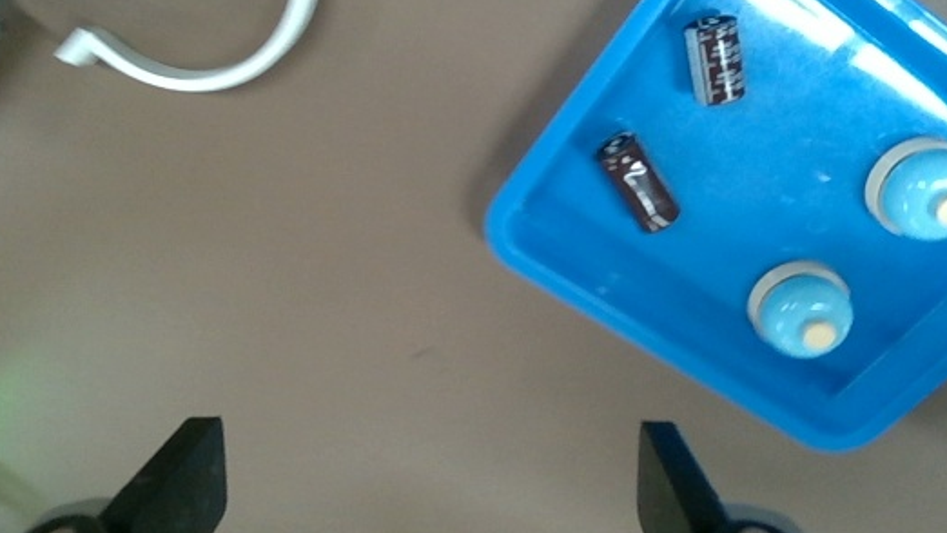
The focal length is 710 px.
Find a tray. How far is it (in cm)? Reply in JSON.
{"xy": [855, 71], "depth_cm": 42.8}
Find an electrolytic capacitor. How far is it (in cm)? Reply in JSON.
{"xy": [624, 162], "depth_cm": 42.9}
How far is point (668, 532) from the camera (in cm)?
12.5
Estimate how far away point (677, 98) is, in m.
0.438
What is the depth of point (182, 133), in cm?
46.3
